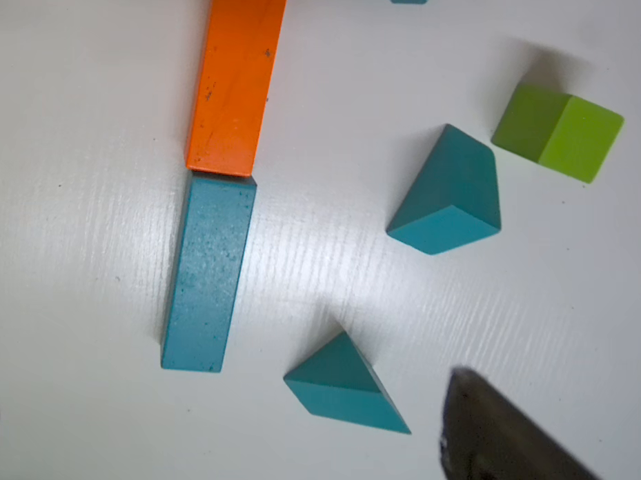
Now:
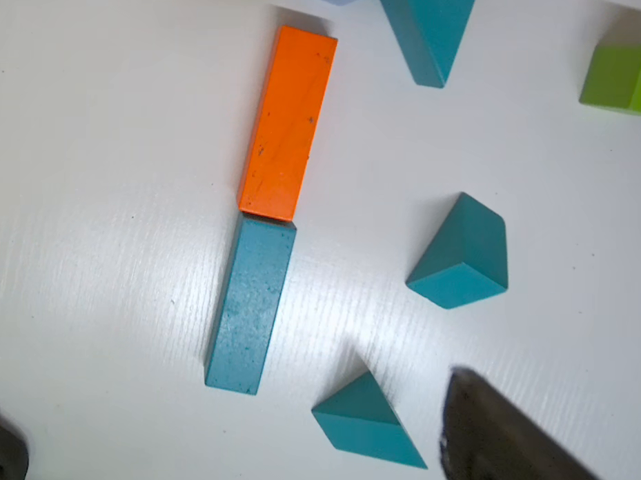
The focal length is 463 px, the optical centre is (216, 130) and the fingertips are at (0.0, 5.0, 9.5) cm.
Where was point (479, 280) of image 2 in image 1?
[469, 222]
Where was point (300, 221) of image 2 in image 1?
[260, 175]
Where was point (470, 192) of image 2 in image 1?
[456, 123]
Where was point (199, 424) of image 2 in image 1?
[157, 406]
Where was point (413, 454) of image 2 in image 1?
[397, 421]
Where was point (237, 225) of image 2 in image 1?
[186, 186]
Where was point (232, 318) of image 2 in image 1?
[188, 292]
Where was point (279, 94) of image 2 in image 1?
[226, 21]
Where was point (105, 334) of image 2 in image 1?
[41, 321]
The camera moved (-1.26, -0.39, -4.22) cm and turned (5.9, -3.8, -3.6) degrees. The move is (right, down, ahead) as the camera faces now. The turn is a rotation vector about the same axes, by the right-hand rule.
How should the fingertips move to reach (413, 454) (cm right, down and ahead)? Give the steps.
Same point in image 1: (397, 421)
Lens distortion: small
With the camera's turn undone = (397, 421) rotated by (-5.9, 3.8, 3.6) degrees = (427, 516)
Shift in y = 516 - 454 = 62 px
Pixels from centre = 516 - 130 = 386 px
Depth = (focal length * move down - pixels from centre * move ahead) / shift = (463 * (-0.39) - 386 * (-4.22)) / 62 = (-180.57 - (-1628.92)) / 62 = 1448.35 / 62 = 23.4 cm
Right of the camera ≈ 10.0 cm
Down from the camera ≈ 15.4 cm
Offset = (right, down, depth) - fingertips = (10.0, 15.4, 23.4) - (0.0, 5.0, 9.5) = (10.0, 10.4, 13.9) cm
If I closed now, would that point be between the fingertips? no
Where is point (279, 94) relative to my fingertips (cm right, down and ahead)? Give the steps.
Same point in image 1: (226, 21)
Lens distortion: small, but non-square pixels can throw off triangulation
Estimated depth ≈ 22.8 cm
Right of the camera = (x - centre x) * depth / focal length = (279 - 216) * 22.8 / 463 = 3.1 cm
Down from the camera = (y - centre y) * depth / focal length = (94 - 130) * 22.8 / 463 = -1.8 cm
Offset = (right, down, depth) - fingertips = (3.1, -1.8, 22.8) - (0.0, 5.0, 9.5) = (3.1, -6.8, 13.3) cm
If I closed now, would that point be between the fingertips? no
